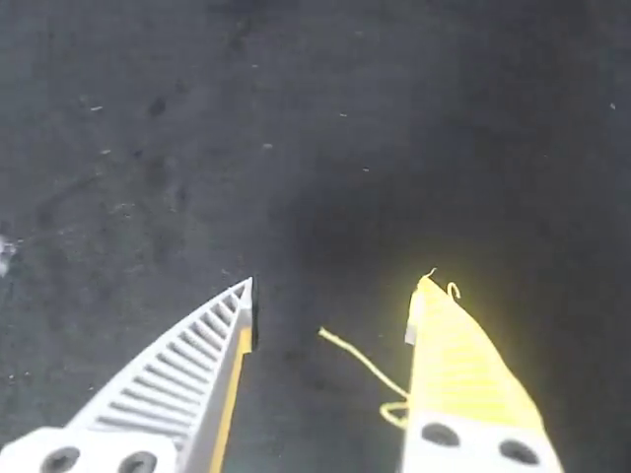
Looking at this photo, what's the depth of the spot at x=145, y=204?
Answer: 15.6 centimetres
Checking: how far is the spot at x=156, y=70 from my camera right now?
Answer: 15.1 centimetres
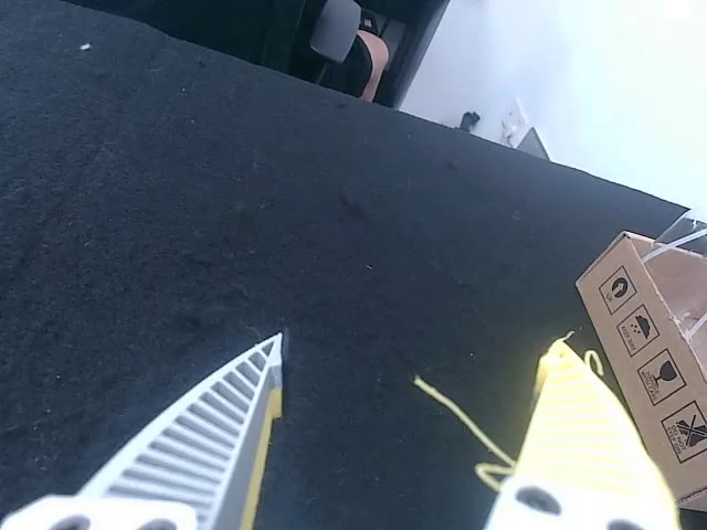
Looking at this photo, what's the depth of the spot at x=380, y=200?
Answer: 35.2 centimetres
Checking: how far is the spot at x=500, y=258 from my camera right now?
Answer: 35.0 centimetres
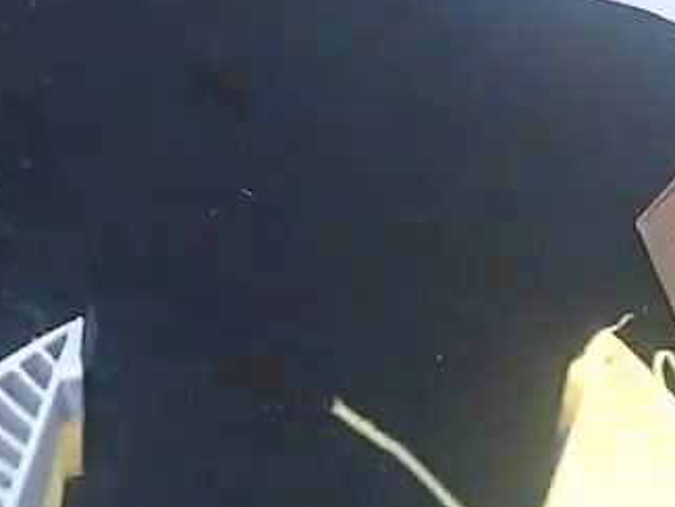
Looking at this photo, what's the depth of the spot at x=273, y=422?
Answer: 25.2 centimetres
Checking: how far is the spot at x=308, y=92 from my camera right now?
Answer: 34.9 centimetres
